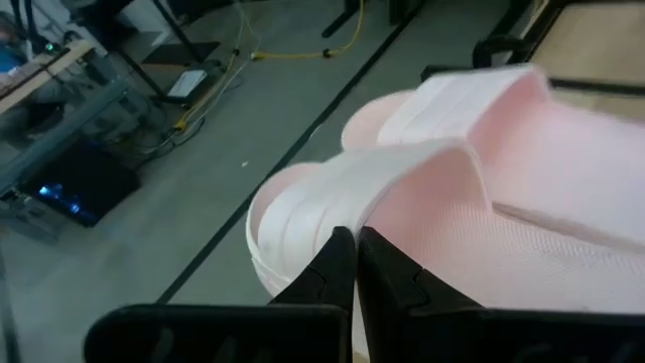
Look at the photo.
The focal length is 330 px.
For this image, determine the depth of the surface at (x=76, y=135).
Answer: 204 cm.
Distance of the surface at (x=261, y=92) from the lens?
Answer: 241 cm, roughly.
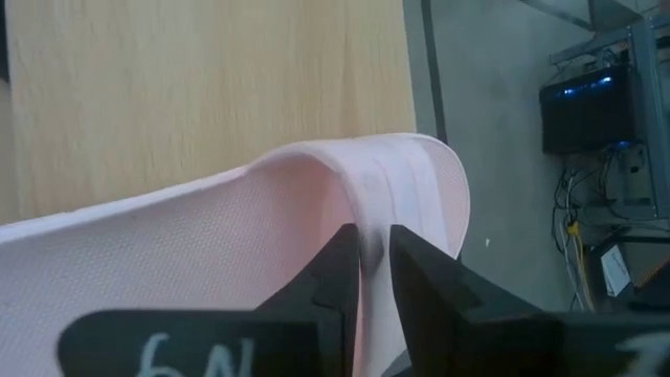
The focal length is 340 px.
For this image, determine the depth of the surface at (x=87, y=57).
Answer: 12 cm.
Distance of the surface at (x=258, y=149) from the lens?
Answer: 16 cm, roughly.
